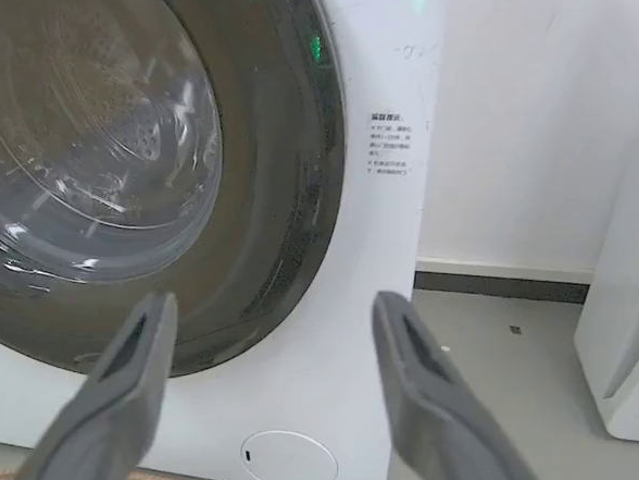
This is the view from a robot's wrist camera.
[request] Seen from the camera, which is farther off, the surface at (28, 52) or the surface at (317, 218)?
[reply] The surface at (28, 52).
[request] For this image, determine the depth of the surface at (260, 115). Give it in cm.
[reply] 37.0cm.
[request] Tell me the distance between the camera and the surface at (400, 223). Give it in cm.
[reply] 43.2cm.
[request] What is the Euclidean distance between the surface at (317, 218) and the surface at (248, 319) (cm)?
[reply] 11.5cm.
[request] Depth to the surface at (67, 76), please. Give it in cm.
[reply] 46.5cm.
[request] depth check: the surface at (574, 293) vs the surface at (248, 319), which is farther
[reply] The surface at (574, 293).
